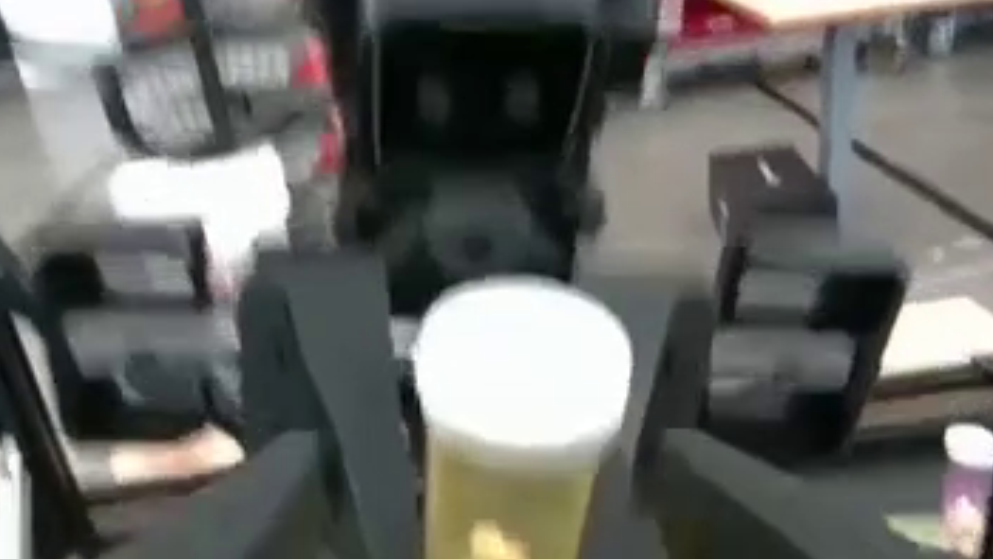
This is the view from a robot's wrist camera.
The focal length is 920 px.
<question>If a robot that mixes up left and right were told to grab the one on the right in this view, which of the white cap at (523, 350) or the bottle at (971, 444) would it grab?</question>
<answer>the white cap</answer>
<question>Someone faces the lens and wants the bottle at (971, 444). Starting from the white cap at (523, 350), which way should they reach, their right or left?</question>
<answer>left</answer>
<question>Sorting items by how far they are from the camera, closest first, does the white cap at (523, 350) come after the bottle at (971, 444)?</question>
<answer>no</answer>
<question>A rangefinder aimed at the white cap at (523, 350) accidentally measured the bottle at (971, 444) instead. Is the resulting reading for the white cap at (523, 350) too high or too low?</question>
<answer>too high</answer>
